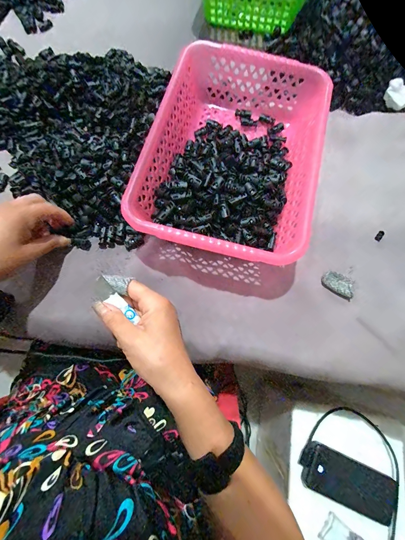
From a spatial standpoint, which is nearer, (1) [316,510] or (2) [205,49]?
(2) [205,49]

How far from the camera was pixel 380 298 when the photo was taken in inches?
13.39

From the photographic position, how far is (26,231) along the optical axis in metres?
0.29

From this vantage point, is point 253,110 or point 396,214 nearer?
point 396,214

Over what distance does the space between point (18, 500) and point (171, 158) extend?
1.263 ft

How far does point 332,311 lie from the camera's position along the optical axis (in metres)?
0.34

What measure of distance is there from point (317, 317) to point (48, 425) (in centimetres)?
35.7

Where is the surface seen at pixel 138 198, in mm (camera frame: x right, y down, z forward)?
(-78, -86, 308)

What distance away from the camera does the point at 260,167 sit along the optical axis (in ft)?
1.20

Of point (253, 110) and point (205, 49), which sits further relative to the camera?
point (253, 110)

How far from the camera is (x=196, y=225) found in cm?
31.8

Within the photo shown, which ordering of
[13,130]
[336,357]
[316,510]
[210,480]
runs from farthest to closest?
1. [316,510]
2. [13,130]
3. [336,357]
4. [210,480]

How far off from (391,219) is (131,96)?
0.44 meters

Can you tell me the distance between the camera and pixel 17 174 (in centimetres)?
38.8

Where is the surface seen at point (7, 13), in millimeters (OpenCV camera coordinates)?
(-408, -538, 533)

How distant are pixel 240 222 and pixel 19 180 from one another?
1.116 ft

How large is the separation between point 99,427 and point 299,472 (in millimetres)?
397

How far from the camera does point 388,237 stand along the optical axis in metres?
0.37

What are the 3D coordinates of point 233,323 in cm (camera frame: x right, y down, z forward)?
(3.9, 6.8, 32.5)

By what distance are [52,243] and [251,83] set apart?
377 mm

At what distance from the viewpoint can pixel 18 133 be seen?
41.4 centimetres

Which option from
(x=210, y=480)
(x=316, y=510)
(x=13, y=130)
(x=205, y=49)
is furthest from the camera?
(x=316, y=510)

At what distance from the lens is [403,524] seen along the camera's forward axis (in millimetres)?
462
